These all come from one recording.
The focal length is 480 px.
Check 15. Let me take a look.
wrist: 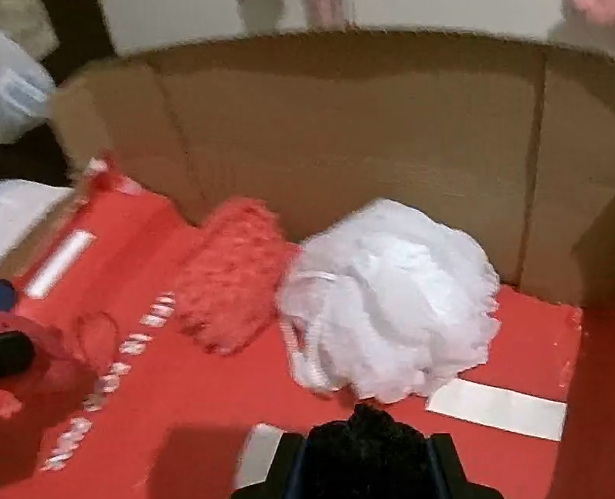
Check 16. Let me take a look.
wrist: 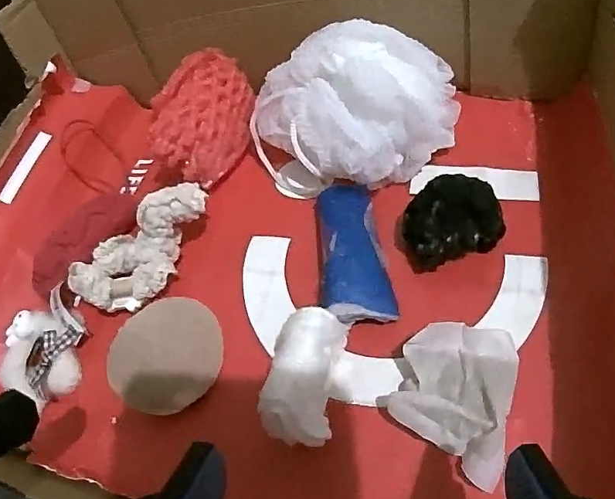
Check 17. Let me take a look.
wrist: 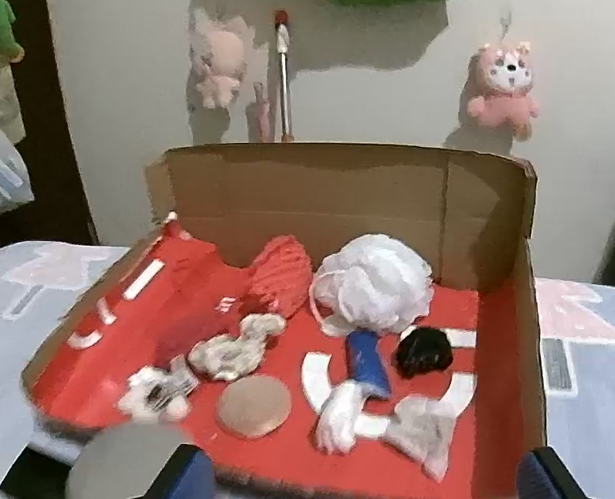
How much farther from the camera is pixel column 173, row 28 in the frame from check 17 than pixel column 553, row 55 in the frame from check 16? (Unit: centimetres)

106.4

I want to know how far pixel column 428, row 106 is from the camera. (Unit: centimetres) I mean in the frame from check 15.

20.2

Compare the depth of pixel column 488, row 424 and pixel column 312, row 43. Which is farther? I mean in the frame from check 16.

pixel column 312, row 43

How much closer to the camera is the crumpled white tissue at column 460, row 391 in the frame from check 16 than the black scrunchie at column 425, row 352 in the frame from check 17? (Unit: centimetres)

18.8

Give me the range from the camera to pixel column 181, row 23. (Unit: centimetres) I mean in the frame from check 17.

127.4

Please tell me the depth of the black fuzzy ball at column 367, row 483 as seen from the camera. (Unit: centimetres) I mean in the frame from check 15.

9.4

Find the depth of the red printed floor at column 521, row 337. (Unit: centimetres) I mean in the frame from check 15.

22.1

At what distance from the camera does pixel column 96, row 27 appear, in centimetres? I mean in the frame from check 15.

131.7

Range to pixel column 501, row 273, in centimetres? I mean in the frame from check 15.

24.0

